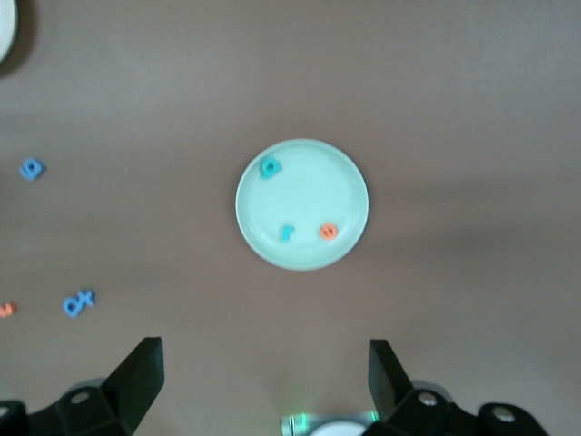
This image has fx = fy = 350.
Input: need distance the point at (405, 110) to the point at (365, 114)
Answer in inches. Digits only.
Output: 2.3
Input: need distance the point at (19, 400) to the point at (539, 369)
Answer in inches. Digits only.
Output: 38.3
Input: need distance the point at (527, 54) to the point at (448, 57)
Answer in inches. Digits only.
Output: 4.3
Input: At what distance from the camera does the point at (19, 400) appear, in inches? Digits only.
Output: 26.4
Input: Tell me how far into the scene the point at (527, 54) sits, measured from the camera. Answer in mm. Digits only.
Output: 484
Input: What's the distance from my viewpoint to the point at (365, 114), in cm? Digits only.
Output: 51.2
